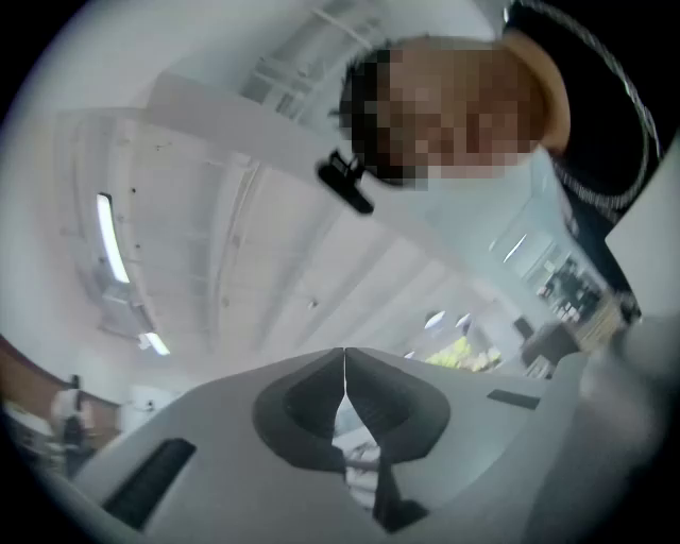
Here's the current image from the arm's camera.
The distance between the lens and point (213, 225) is 153.6 centimetres.
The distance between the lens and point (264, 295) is 271.2 centimetres.
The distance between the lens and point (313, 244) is 240.3 centimetres.
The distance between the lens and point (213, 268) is 188.6 centimetres.
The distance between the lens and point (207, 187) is 127.0 centimetres.
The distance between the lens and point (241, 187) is 134.7 centimetres.
